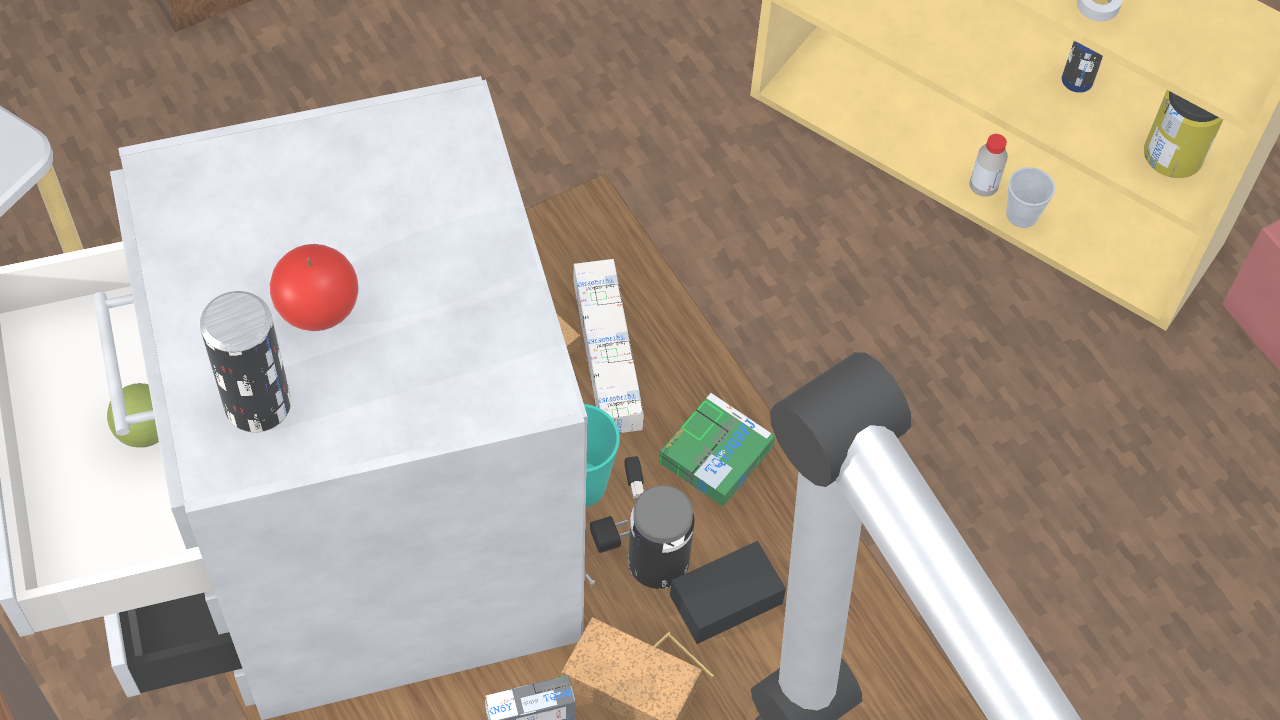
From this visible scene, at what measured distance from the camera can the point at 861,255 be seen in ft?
10.544

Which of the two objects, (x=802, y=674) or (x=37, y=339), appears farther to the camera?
(x=37, y=339)

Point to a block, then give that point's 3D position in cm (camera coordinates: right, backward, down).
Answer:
[727, 592], at (8.7, -201.5, 23.0)

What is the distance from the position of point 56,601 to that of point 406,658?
1.239 ft

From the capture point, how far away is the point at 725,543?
208.4 centimetres

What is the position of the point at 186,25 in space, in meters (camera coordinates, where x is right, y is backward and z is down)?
(-0.757, -3.393, -0.558)

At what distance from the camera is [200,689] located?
9.234ft

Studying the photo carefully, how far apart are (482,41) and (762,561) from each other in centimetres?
160.6

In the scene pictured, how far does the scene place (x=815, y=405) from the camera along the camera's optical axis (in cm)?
140.6

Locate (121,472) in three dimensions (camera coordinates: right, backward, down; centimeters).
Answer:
(-45.7, -179.1, 9.9)

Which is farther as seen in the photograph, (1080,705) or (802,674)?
(1080,705)

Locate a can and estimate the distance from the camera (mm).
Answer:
[246, 360], 1518 mm

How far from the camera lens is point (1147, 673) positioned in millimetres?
2871

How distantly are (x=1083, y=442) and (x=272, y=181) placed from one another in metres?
1.664

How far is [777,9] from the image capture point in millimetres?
3196

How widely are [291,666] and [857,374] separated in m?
0.717

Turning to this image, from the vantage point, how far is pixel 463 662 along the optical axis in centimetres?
198.7

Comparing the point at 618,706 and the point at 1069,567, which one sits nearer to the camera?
the point at 618,706

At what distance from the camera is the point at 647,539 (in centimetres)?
196.8
